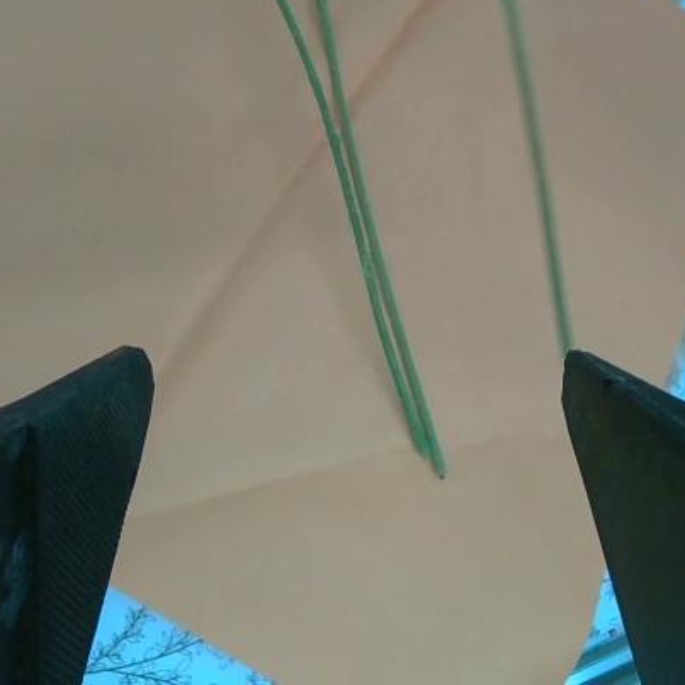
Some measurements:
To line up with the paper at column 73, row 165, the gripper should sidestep left.
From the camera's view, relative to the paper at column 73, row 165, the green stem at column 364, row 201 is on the right.
